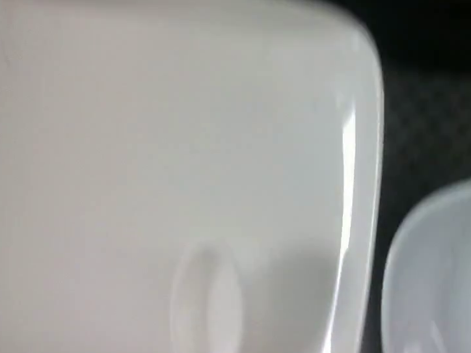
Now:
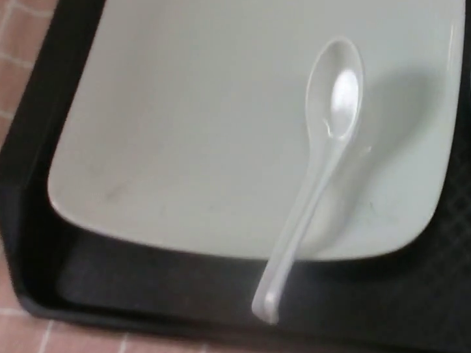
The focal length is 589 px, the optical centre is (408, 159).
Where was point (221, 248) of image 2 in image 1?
out of view
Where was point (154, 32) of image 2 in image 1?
out of view
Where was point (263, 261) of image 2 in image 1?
out of view
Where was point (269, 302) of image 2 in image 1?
out of view
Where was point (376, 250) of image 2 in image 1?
out of view
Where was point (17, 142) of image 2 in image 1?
out of view
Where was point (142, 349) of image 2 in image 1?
out of view
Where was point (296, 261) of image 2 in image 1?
out of view
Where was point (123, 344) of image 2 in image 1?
out of view
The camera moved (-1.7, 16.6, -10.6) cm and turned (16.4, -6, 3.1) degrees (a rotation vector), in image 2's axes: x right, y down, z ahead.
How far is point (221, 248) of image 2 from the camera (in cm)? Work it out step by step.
Same point in image 1: out of view, so can't triangulate
Estimated depth ≈ 33.9 cm
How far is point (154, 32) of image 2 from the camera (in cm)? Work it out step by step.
Same point in image 1: out of view, so can't triangulate
Estimated depth ≈ 40.1 cm
